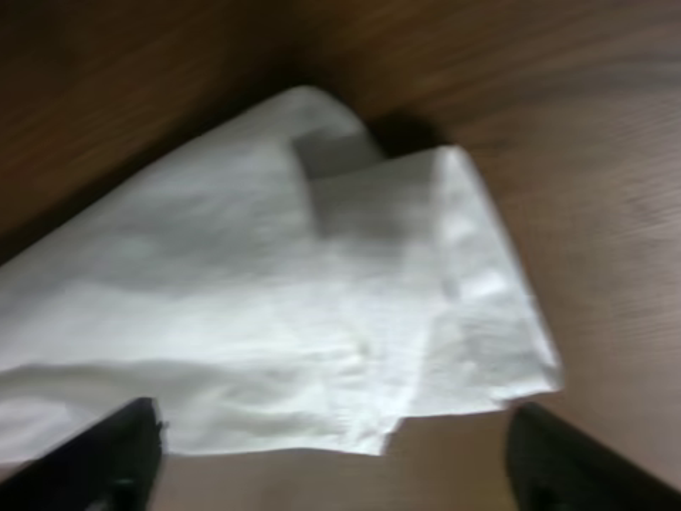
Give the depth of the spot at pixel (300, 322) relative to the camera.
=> 6.5 inches
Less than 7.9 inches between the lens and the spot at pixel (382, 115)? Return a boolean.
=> true
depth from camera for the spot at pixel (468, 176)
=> 5.4 inches
